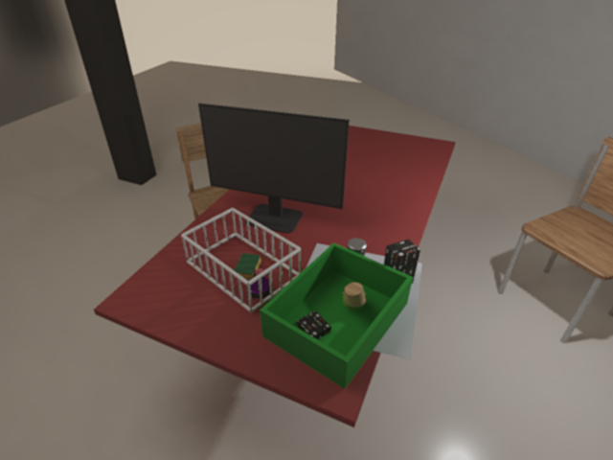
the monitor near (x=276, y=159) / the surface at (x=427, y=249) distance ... 1.47 m
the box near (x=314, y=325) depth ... 1.28 m
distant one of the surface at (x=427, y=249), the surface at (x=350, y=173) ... The surface at (x=427, y=249)
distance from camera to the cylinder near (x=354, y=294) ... 1.25 m
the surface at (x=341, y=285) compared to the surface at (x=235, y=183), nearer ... The surface at (x=341, y=285)
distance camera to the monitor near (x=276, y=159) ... 1.61 m
